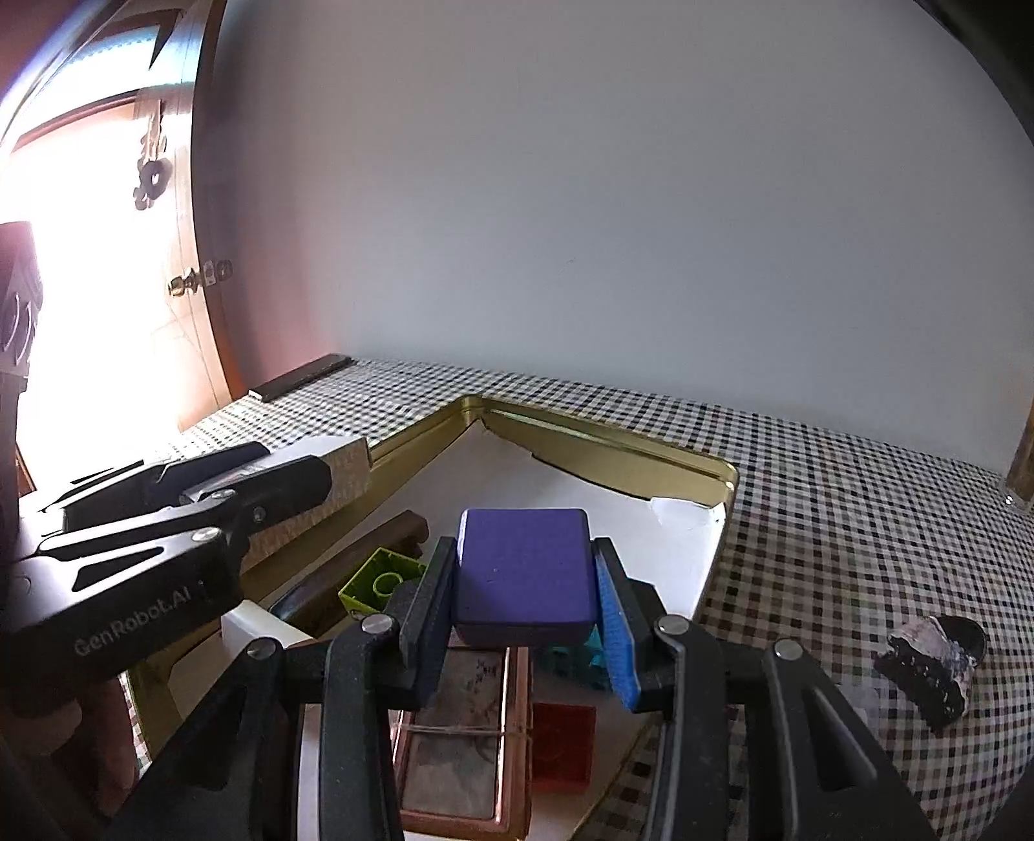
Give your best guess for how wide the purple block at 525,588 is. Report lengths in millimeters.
about 37 millimeters
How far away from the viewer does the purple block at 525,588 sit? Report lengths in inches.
about 3.9 inches
